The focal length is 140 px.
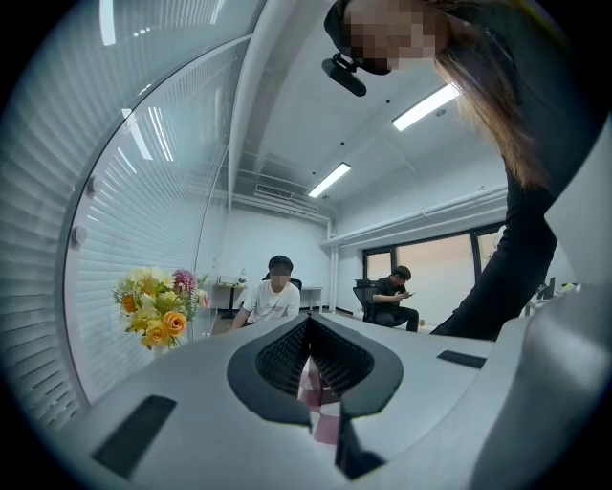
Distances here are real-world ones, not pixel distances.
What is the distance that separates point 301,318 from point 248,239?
3.674 meters

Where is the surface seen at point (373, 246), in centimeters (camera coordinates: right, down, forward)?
(176.5, 5.5, 367.3)

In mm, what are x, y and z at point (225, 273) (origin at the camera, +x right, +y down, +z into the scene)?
(-1916, 673, 3071)

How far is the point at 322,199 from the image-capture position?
3.776 m

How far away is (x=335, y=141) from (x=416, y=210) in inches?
78.08

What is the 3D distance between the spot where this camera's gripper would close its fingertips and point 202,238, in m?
1.423

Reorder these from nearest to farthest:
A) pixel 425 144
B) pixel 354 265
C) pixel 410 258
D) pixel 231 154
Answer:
pixel 231 154 → pixel 425 144 → pixel 410 258 → pixel 354 265

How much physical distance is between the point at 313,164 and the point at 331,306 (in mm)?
3859

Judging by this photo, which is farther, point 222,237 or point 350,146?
point 222,237

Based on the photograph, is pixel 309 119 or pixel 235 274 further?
pixel 235 274

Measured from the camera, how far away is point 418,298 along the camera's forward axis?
8.501 feet

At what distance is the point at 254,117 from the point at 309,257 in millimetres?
3529

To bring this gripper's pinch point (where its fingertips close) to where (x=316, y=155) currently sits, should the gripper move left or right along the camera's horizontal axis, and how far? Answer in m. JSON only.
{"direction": "right", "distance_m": 0.167}

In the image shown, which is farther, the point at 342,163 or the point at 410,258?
the point at 410,258

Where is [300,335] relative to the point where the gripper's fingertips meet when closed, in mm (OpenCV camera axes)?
(-13, 10, -20)

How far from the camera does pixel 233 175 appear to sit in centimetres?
239.4

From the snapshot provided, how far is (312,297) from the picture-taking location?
4.031 meters

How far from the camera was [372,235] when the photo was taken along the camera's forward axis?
3.258 m

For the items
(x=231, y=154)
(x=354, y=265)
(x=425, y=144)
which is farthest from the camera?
(x=354, y=265)

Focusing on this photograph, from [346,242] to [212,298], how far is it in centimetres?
351.5

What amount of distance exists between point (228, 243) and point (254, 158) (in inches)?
80.26

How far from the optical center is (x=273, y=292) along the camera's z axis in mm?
1241

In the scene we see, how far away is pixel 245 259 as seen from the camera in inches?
131.62

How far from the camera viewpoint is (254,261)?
11.319ft

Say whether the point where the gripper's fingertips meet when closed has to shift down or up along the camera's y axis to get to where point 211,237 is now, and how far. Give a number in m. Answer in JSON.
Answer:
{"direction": "up", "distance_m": 0.137}

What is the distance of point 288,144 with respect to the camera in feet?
7.879

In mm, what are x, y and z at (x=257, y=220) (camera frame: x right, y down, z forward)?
(-1304, -624, 3646)
